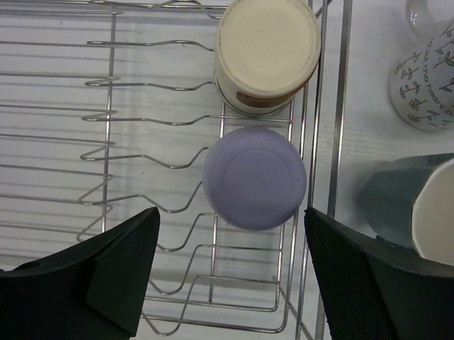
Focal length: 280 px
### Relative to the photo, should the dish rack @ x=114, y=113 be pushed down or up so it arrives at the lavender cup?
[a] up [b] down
[b] down

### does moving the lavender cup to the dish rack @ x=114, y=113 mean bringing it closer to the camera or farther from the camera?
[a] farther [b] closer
[a] farther

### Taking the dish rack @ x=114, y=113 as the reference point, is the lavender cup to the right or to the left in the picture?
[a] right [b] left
[a] right

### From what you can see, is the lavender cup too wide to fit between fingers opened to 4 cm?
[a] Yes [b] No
[a] Yes

